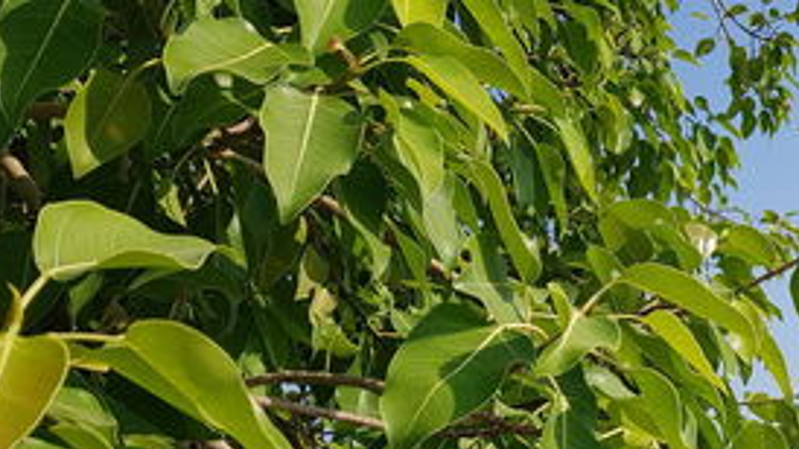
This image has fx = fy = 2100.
Query: Pick the farther one: the branch near x=380, y=424 or point x=511, y=339.
Result: The branch near x=380, y=424 is farther.
Query: What distance separates the branch near x=380, y=424 from point x=365, y=328, in cm?
Result: My estimate is 36.0 centimetres.
Query: What is the true 3D distance from point x=287, y=126 to point x=511, y=339, in cm?
Result: Just about 17.2 centimetres.
